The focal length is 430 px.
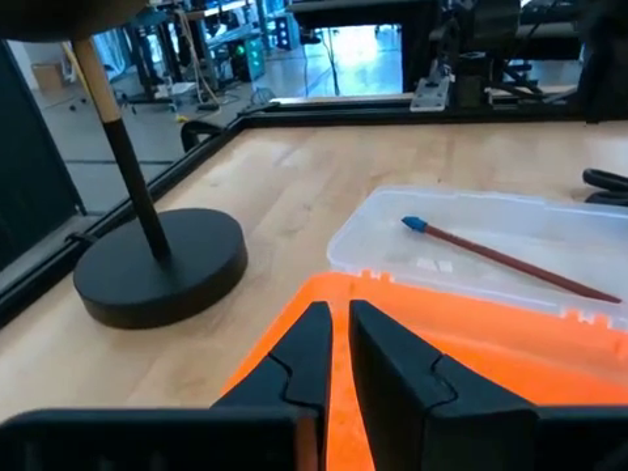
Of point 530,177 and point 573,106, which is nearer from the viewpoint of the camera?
point 530,177

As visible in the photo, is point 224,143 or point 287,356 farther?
point 224,143

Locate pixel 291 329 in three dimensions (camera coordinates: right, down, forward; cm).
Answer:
(-0.5, 1.9, 8.7)

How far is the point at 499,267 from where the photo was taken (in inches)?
13.62

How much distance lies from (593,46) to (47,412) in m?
0.440

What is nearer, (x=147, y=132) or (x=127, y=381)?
(x=127, y=381)

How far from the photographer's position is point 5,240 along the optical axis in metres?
2.057

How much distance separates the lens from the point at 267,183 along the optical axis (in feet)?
1.798

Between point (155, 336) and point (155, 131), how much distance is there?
3735mm

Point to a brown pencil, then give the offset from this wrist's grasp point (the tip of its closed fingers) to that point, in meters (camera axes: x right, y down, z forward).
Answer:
[508, 259], offset (0.149, -0.001, 0.234)

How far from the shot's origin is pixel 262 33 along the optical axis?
4661 millimetres

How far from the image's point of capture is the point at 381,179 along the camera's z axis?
51.5cm

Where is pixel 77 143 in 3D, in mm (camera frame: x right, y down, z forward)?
(-2116, -825, 3700)

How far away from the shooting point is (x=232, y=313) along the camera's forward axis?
0.342m

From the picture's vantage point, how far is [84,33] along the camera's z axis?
0.267 m

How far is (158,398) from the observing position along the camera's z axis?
0.278 metres

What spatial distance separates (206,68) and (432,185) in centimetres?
402.2

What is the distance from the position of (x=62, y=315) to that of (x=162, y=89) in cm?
437.0
